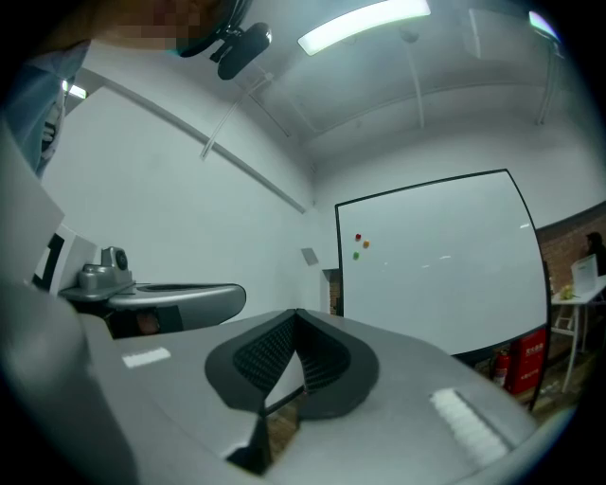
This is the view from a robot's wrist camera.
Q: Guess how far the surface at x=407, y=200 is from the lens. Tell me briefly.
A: Roughly 664 mm.
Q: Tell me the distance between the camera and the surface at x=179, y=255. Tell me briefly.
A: Estimated at 660 mm.
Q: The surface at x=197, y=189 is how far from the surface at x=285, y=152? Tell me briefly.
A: I get 1212 mm.
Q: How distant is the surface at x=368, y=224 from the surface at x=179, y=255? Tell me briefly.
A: roughly 1077 mm
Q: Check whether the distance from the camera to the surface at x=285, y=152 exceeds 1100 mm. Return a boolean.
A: True
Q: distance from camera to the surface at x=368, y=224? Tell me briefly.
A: Depth: 749 mm.
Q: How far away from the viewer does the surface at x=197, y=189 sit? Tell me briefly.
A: I'd estimate 796 mm.
